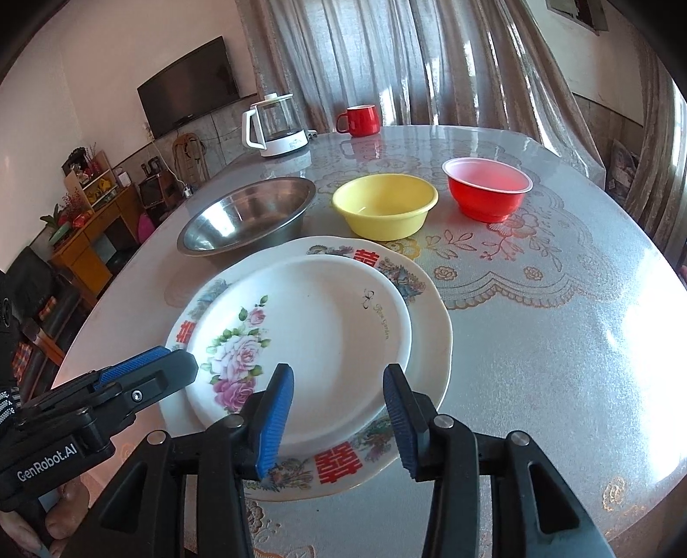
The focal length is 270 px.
(1) Are the camera and point (x=179, y=270) separated by more than 0.1m? Write 1 for yes and 0 for no.
Solution: 1
(2) Pick the farther one: point (x=296, y=78) or point (x=170, y=201). Use a full sentence.
Solution: Of the pair point (x=296, y=78) and point (x=170, y=201), the one farther out is point (x=170, y=201).
(3) Is point (x=504, y=452) at less than 0.02m from the camera? Write 1 for yes and 0 for no.
Solution: 0
(4) How far does point (x=149, y=340) lie from the point of view of this shot? Tell me briefly.
Solution: The picture puts point (x=149, y=340) at a depth of 0.229m.
(5) Point (x=426, y=306) closer than point (x=356, y=240)? Write 1 for yes and 0 for no.
Solution: 1
(6) In the actual world, point (x=149, y=340) is how far from point (x=179, y=270)? Tell me briefly.
Solution: The straight-line distance between point (x=149, y=340) and point (x=179, y=270) is 0.120m.
